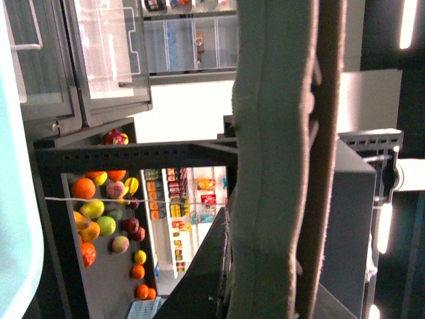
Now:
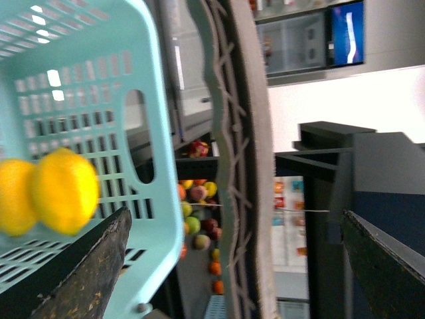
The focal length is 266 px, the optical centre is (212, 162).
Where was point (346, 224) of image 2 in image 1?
on the gripper
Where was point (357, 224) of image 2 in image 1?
on the gripper
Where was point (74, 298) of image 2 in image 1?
on the gripper
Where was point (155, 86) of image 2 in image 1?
out of view
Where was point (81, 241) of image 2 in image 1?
on the gripper
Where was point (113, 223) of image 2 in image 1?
on the gripper
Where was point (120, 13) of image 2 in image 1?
out of view
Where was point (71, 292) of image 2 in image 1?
on the gripper
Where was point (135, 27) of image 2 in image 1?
out of view
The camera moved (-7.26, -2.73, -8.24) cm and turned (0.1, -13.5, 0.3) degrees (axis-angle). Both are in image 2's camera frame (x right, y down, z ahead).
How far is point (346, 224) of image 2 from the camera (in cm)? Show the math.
Same point in image 1: it moves with the camera, so can't triangulate
Depth by eye ≈ 9.6 cm
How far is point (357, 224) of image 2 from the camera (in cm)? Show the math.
Same point in image 1: it moves with the camera, so can't triangulate
Depth by eye ≈ 9.0 cm
